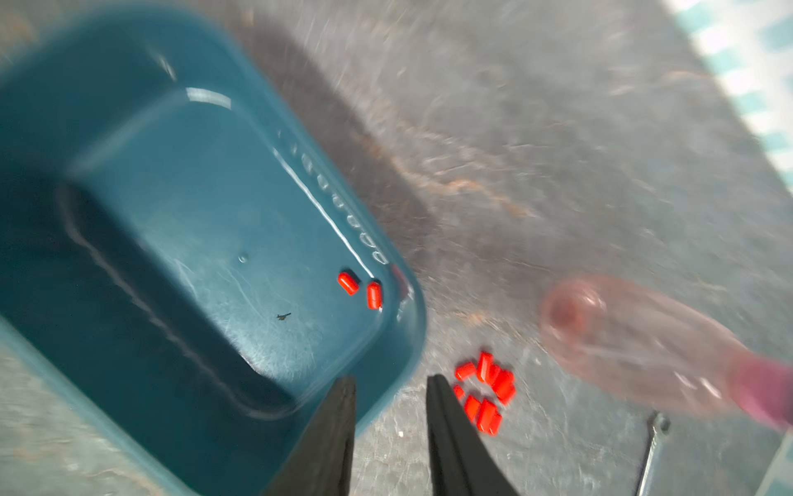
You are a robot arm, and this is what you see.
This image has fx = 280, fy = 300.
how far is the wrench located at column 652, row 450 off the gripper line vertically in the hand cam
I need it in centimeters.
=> Down: 22.9 centimeters.
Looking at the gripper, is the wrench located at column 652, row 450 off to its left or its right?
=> Right.
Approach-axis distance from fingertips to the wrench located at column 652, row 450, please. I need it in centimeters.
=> Approximately 10.9 centimeters.
